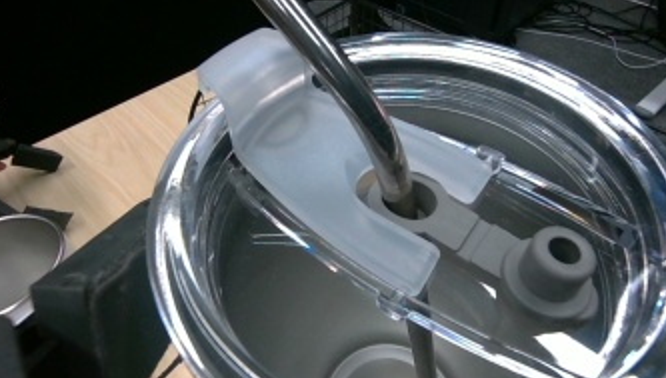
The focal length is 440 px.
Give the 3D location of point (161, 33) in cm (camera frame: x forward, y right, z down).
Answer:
(95.7, -36.9, -33.8)

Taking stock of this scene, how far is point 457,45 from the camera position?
101mm

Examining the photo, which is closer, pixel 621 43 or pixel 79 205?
pixel 79 205

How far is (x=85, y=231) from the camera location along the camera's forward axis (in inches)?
17.73

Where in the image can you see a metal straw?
[325, 57]

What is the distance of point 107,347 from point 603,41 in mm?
2176

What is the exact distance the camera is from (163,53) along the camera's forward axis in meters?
0.983

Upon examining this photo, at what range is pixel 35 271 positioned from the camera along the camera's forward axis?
0.344 m

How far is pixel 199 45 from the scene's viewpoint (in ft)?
3.396

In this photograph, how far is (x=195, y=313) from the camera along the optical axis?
66 mm

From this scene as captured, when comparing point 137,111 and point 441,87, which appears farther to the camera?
point 137,111

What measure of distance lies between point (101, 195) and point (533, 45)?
5.856ft

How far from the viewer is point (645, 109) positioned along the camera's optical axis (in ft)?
4.672

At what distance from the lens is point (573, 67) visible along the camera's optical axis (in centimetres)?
163.9

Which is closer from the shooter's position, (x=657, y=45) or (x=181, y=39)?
(x=181, y=39)

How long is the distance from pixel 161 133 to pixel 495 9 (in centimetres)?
146.5

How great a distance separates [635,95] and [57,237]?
1813 mm

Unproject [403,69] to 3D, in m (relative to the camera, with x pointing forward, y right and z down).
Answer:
(0.106, 0.018, -0.030)
